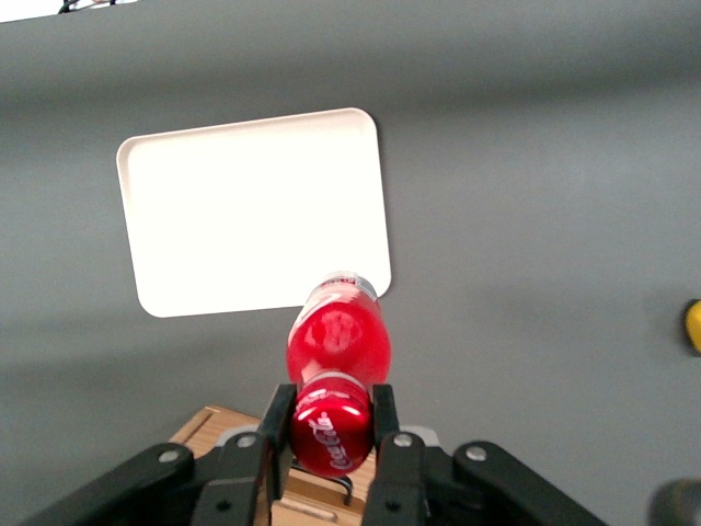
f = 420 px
1. Which one is more in the foreground, the point at <558, 436> or the point at <377, 429>?
the point at <377, 429>
2. Say the depth of the point at <609, 103>. Report lengths in centimeters.
55.0 centimeters
3. Where along the depth axis is the point at <602, 351>, counting from the camera? Report lengths in centimeters.
59.1 centimeters
4. Could you estimate how far the point at <436, 344> is from the camera? Report lengths in centimeters.
60.6 centimeters
5. Please report the distance between the lens and the point at <159, 235>. Report lengths in centimeters.
61.5 centimeters
6. How far is the point at <602, 351> located from the point at <558, 436>? Report lengths in centimeters.
14.1 centimeters
7. Is the point at <170, 324> less than 50 centimeters away from where the picture was taken?
nope
